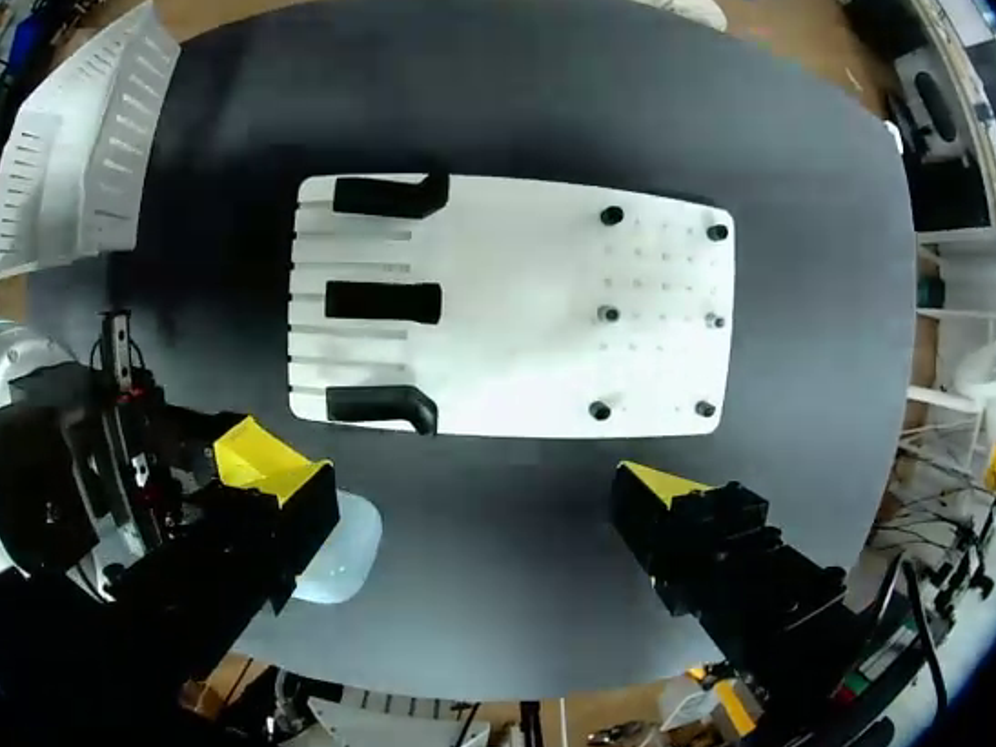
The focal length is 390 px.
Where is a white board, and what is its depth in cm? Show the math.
Location: (523, 348)
Edge pixels: (507, 437), (522, 180)
Size in the image = √((522 − 507)² + (437 − 180)²) = 257 px
True size ≈ 15.9 cm
Depth = focal length × true size ÷ size in the image = 390 × 15.9 ÷ 257 = 24.1 cm
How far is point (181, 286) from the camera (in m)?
0.23
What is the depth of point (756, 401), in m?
0.24
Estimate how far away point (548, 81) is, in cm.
22.2
